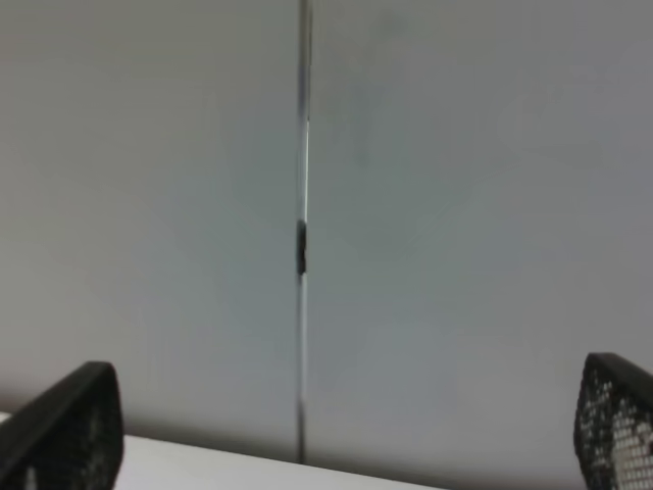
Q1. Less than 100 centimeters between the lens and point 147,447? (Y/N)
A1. Y

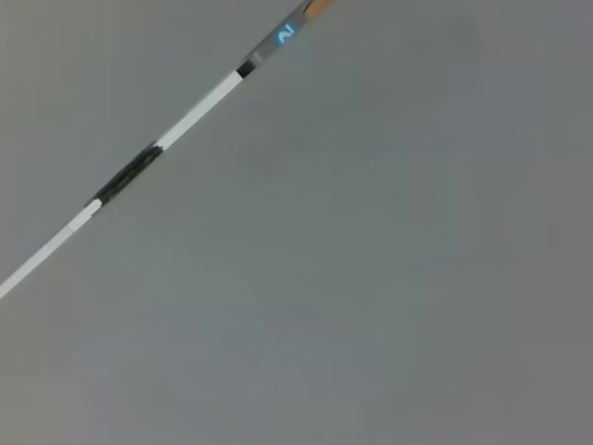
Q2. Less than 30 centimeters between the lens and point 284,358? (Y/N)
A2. N

